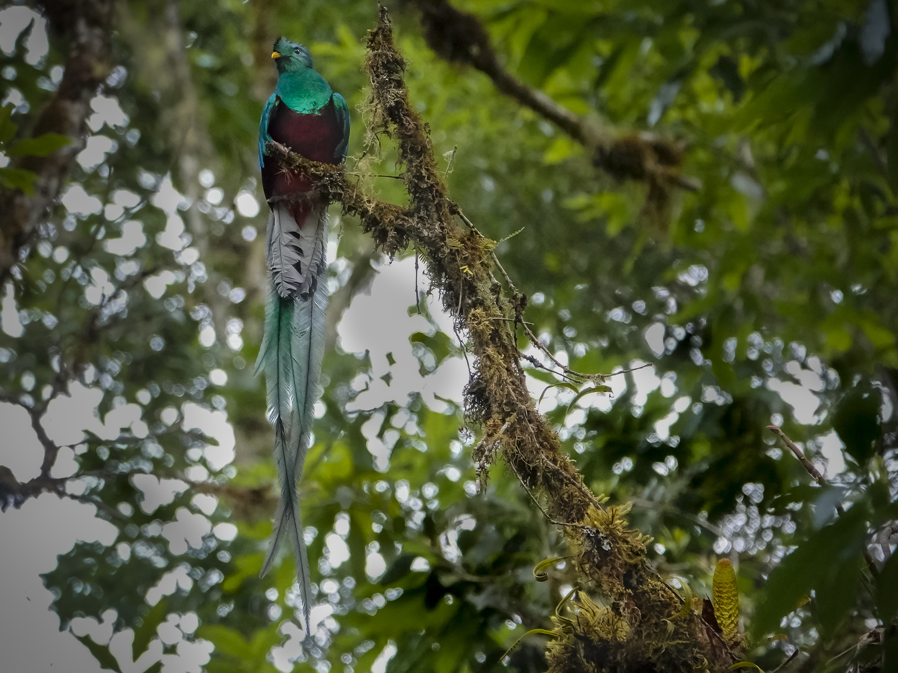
checking depth order, the green leaf at (x=816, y=574) or the yellow flower spike at (x=726, y=599) nearer the camera?
a. the green leaf
b. the yellow flower spike
Answer:
a. the green leaf
If I'm looking through this camera, how far away is the point at (x=853, y=88)?
a. 0.67 m
b. 1.37 m
c. 2.80 m
d. 5.75 m
Answer:
b. 1.37 m
Along the viewing direction, how far away is the point at (x=399, y=131)?
a. 1.29 m
b. 2.03 m
Answer:
a. 1.29 m
what is distance between the yellow flower spike at (x=726, y=599) and the green leaf at (x=816, y=574)
a. 0.19 m
b. 0.11 m
Answer:
a. 0.19 m
The point at (x=270, y=126) or the point at (x=853, y=423), which one's closer?
a. the point at (x=853, y=423)
b. the point at (x=270, y=126)
Answer:
a. the point at (x=853, y=423)
Find the real distance, not the image one, between the point at (x=853, y=88) and the point at (x=399, y=131).
a. 3.58 m
b. 0.74 m
c. 1.63 m
Answer:
b. 0.74 m
If I drew a straight line from the point at (x=853, y=423) to the point at (x=270, y=126), how long would it be?
a. 0.46 m
b. 1.00 m
Answer:
b. 1.00 m
